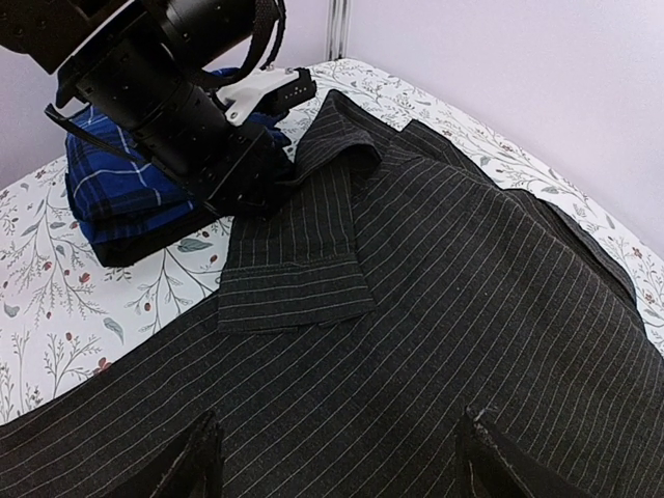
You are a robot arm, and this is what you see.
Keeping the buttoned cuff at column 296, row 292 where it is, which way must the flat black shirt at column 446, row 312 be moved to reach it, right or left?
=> left
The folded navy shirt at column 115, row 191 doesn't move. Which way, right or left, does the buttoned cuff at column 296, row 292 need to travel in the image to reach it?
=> left
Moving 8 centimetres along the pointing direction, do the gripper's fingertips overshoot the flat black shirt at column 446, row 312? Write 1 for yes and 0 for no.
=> 0
